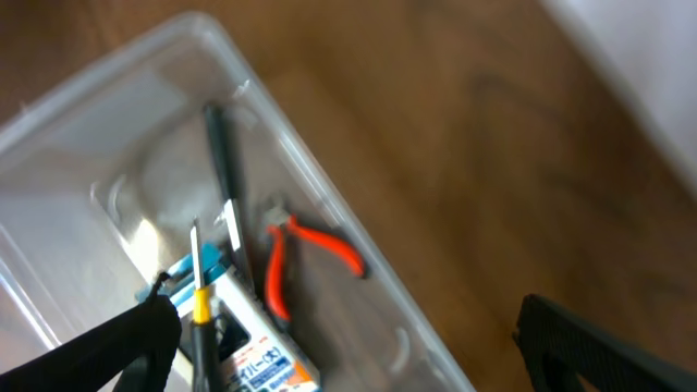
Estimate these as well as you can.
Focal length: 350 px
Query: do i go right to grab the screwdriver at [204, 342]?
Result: nope
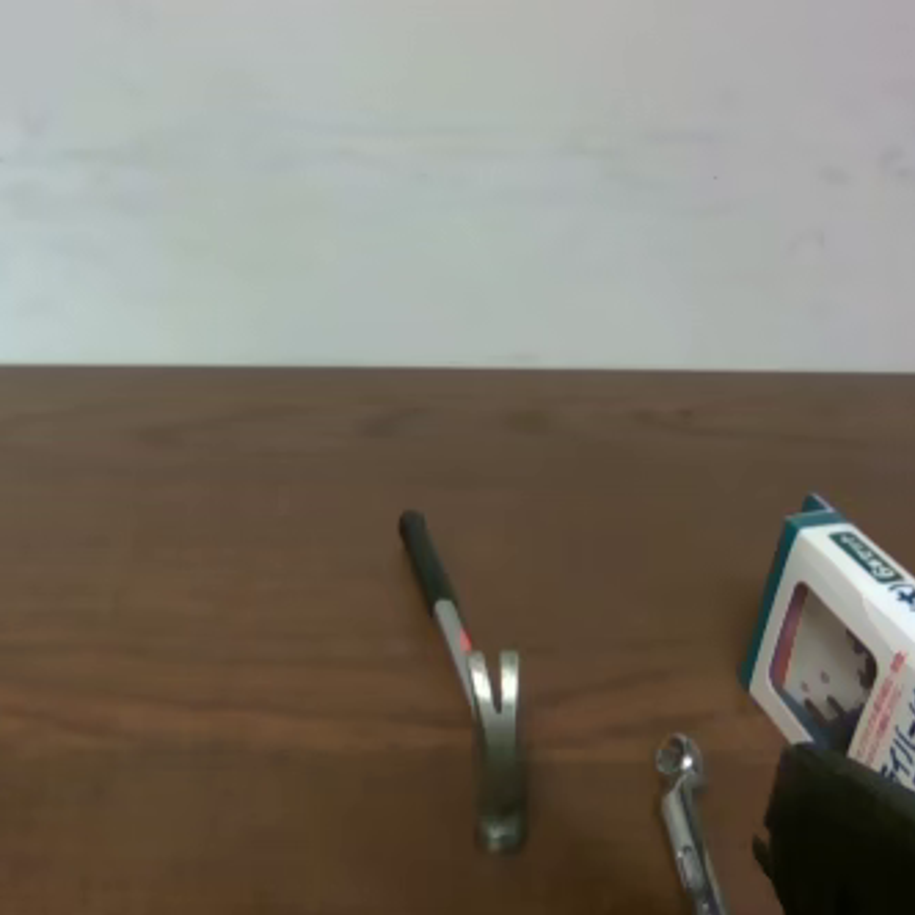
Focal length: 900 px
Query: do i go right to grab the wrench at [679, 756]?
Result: yep
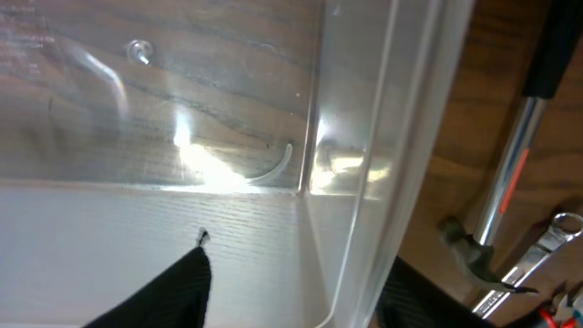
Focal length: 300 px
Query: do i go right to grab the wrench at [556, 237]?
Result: yep
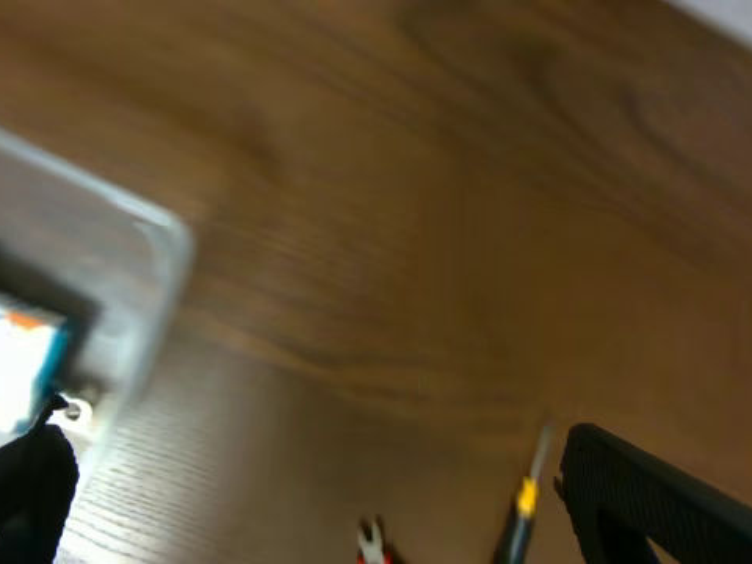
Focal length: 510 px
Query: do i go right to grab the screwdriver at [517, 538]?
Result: yep
